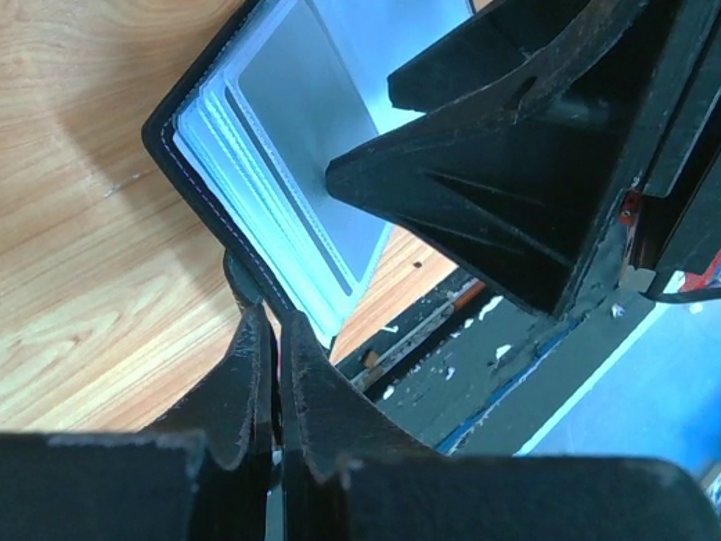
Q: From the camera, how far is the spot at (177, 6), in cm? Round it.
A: 17 cm
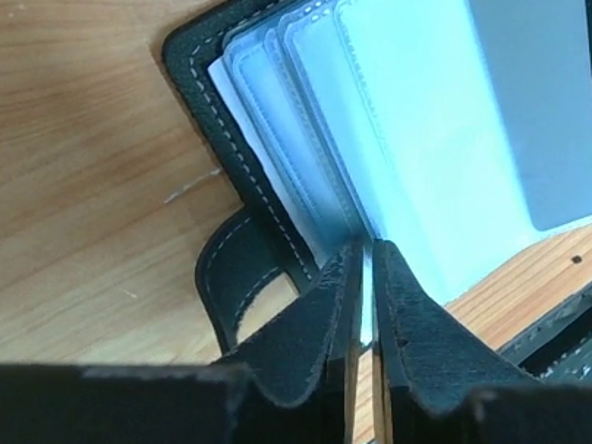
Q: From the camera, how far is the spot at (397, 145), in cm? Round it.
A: 13 cm
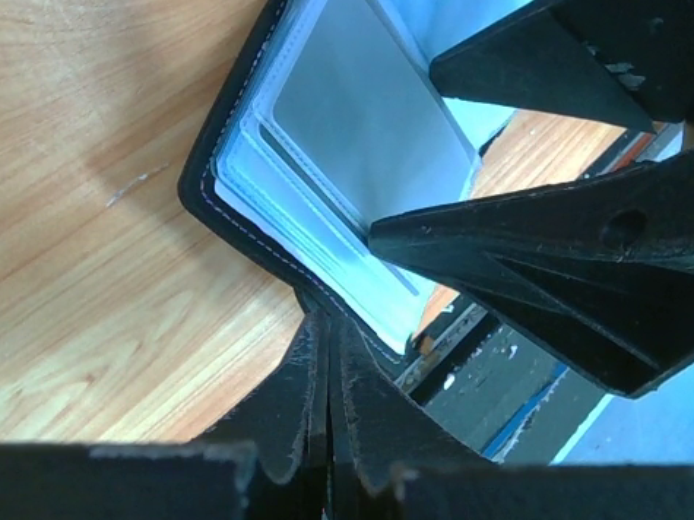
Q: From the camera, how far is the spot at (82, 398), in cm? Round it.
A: 17 cm
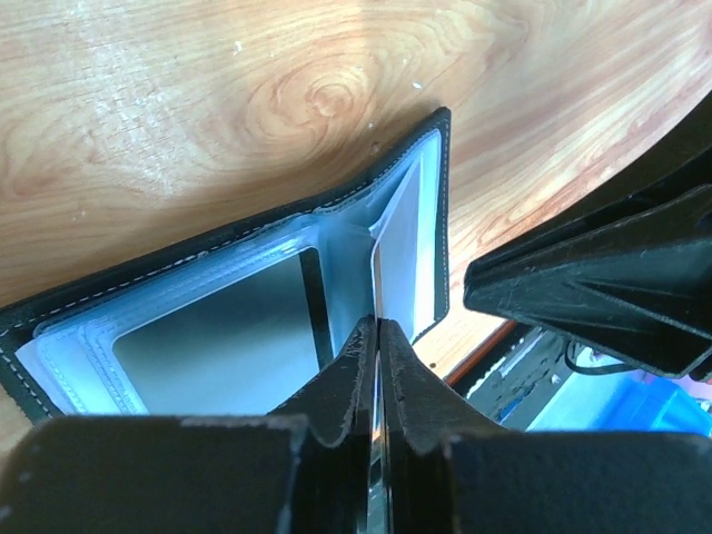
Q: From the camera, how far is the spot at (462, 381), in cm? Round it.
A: 29 cm
